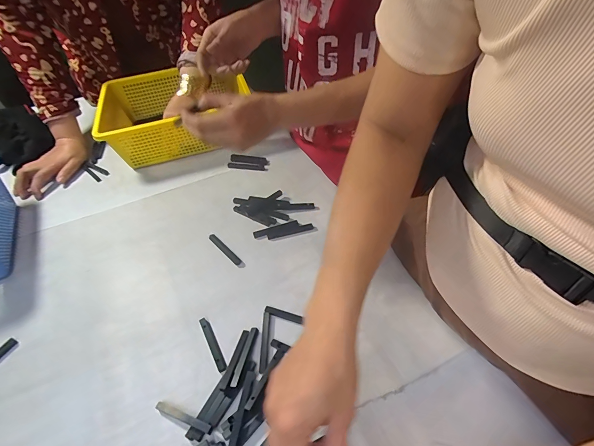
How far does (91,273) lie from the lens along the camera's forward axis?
1.669ft

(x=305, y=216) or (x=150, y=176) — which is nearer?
(x=305, y=216)

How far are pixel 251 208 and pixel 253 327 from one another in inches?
8.30

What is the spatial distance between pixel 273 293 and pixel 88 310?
0.273 metres

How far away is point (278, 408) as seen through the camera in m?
0.241

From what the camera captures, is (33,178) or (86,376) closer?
(86,376)

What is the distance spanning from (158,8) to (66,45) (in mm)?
256

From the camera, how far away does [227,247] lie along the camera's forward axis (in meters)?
0.526

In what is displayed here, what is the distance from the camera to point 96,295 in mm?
487

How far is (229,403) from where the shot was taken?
1.202 ft

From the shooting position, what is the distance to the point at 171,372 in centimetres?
40.3

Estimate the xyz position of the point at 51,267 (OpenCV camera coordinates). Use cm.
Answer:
(-39.3, 7.1, 52.0)

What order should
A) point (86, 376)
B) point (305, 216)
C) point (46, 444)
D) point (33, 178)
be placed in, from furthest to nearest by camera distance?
point (33, 178), point (305, 216), point (86, 376), point (46, 444)

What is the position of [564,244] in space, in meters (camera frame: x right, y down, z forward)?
(0.196, 0.016, 0.237)

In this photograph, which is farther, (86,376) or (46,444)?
(86,376)

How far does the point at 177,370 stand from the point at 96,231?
305 millimetres

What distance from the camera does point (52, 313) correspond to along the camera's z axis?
470 mm

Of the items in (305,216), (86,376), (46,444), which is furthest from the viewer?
(305,216)

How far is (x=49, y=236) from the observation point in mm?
564

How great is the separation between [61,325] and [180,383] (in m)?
0.212

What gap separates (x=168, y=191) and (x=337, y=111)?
1.215 ft

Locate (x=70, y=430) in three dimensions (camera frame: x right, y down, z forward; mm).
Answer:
(-257, 236, 369)

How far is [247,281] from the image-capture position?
0.482 metres
